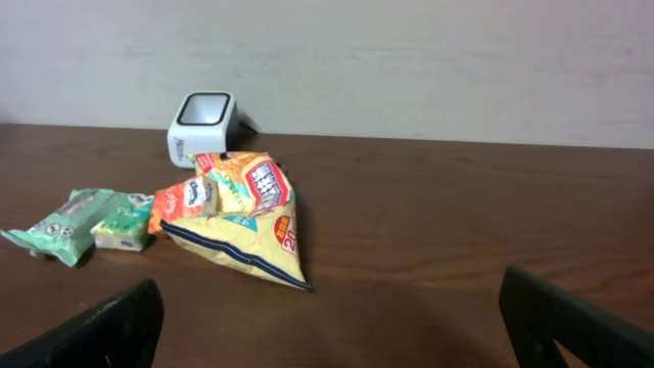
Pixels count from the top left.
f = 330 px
TCP lateral offset to the chip bag at (243,238): Left 6.8cm.
tool tip to the snack bag at (189,199) along axis: 23.6cm.
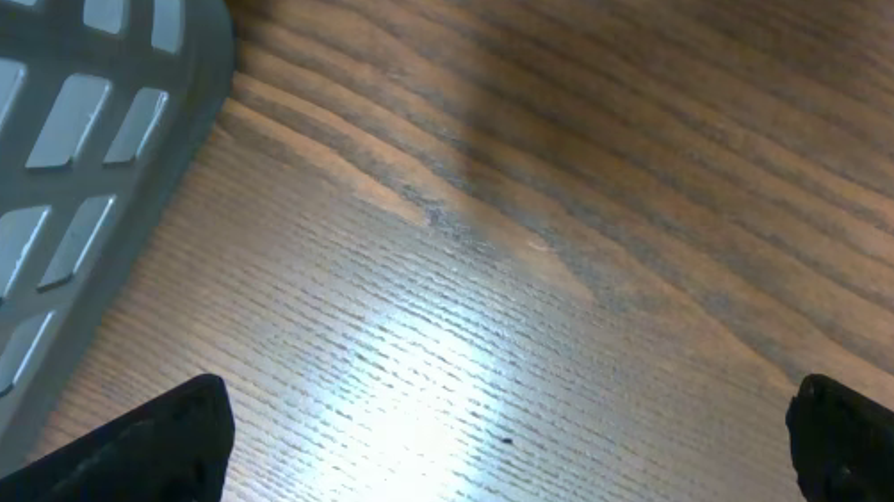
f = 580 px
TCP lateral offset to the grey basket at (82,61): Left 8.9cm.
tool tip to the grey basket at (82,61) along axis: 5.2cm.
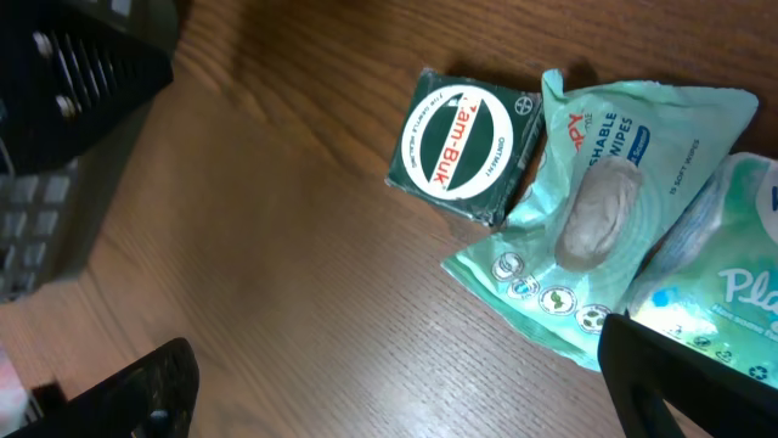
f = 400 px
TCP lateral offset to the dark green ointment box at (474,121): Right 4.2cm.
tool tip to the mint-green flushable wipes pack at (644,134) along axis: 7.5cm.
